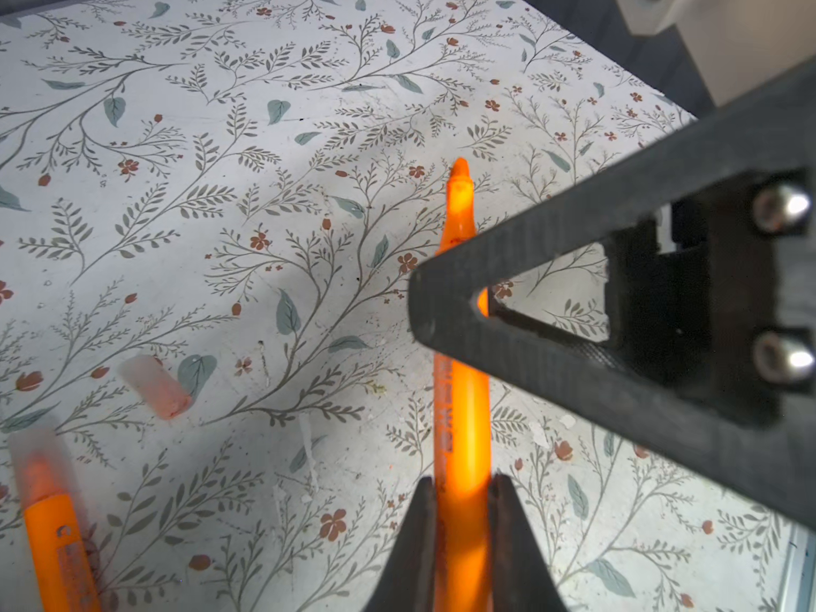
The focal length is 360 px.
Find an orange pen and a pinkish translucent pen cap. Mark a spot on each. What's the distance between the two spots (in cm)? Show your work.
Orange pen: at (459, 383), depth ≈ 9.2 cm
Pinkish translucent pen cap: at (142, 372), depth ≈ 20.0 cm
Offset in the image plane ≈ 17.8 cm
Depth offset = 20.0 − 9.2 = 10.8 cm
Total distance = √(offset in the image plane² + depth offset²) = √(17.8² + 10.8²) = 20.8 cm
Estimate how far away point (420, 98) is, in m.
0.365
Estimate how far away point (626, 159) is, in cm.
5.8
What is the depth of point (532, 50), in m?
0.448
